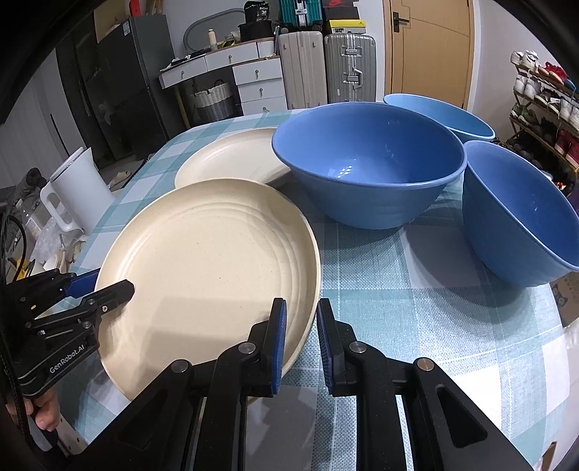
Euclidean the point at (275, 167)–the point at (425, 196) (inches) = 8.5
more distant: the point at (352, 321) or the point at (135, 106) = point at (135, 106)
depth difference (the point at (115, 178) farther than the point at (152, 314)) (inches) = 56.7
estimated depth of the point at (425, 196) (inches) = 5.2
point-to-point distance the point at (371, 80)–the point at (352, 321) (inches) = 71.8
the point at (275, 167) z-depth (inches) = 11.6
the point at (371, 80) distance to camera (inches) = 50.2
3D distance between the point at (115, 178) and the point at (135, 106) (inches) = 29.6
